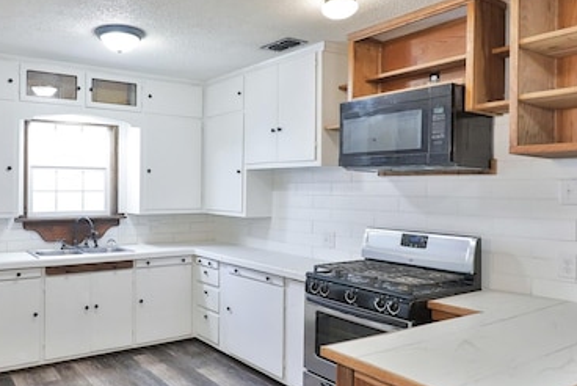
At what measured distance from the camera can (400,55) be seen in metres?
3.38

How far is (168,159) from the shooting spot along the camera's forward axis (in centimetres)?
443

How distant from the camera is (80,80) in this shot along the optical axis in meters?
3.89

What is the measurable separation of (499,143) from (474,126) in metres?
0.20

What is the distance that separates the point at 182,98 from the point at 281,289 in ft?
6.83

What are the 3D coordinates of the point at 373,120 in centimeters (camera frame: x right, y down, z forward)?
(48, -43, 307)

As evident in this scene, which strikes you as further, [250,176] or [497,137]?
[250,176]

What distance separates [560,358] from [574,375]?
150 millimetres

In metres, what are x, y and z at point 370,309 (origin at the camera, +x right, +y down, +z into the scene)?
(0.41, 0.61, 2.73)

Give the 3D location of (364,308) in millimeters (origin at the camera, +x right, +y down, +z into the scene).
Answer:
(384, 610, 2772)

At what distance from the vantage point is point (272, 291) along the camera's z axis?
355 centimetres

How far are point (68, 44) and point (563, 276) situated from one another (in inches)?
128

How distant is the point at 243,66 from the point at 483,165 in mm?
2055

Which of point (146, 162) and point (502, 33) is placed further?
point (146, 162)

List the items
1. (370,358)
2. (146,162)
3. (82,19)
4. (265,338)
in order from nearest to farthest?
1. (370,358)
2. (82,19)
3. (265,338)
4. (146,162)

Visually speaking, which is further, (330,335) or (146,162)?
(146,162)

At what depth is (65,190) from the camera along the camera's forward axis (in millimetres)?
4172

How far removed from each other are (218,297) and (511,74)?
8.60 ft

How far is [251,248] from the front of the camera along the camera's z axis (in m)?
4.52

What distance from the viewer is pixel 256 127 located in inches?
159

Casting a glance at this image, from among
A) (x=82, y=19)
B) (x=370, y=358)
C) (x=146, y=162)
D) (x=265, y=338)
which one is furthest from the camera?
(x=146, y=162)

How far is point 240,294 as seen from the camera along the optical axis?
3.81 m

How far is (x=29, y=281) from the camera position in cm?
344
